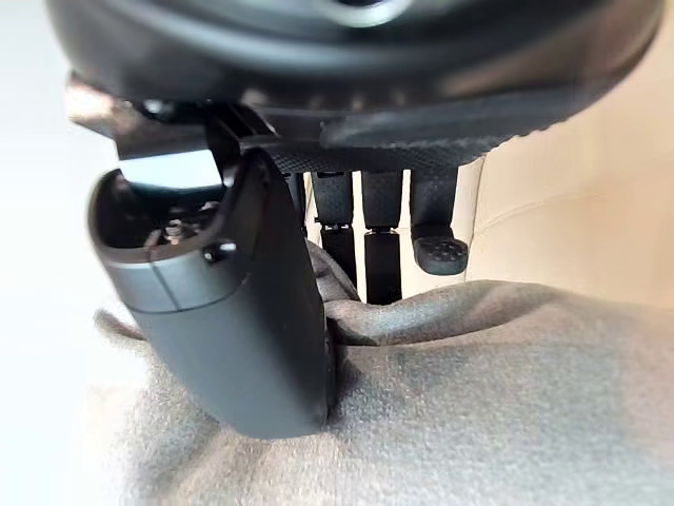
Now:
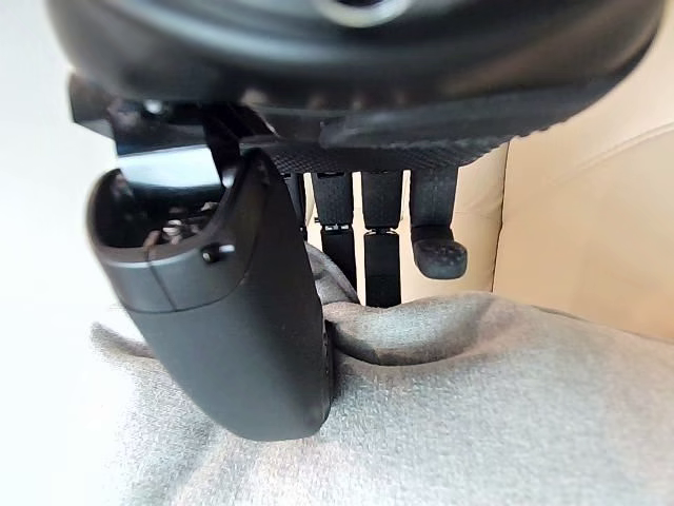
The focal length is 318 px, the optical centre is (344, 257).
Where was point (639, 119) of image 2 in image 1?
[541, 189]
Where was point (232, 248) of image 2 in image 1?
on the gripper
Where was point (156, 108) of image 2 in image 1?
on the gripper
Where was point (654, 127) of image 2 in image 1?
[547, 197]
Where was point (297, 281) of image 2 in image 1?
on the gripper
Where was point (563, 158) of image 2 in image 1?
[500, 201]
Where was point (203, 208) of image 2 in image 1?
on the gripper
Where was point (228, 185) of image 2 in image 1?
on the gripper
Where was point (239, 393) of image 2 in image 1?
moved
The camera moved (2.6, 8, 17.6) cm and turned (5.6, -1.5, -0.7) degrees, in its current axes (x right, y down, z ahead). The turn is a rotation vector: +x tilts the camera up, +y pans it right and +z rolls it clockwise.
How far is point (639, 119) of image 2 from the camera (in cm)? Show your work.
In image 1: (541, 189)
Lens distortion: small
With the camera's turn undone = (541, 189) rotated by (-5.6, 1.5, 0.7) degrees = (550, 223)
Shift in y = 223 - 119 = 104 px
Pixels from centre = 223 - 257 = -34 px
Depth = (focal length × move down - pixels from centre × move ahead) / shift = (318 × 8 - (-34) × 17.6) / 104 = (2544 - (-598.4)) / 104 = 3142.4 / 104 = 30.2 cm
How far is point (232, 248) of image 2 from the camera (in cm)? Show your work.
In image 1: it moves with the camera, so can't triangulate
Depth by eye ≈ 4.8 cm
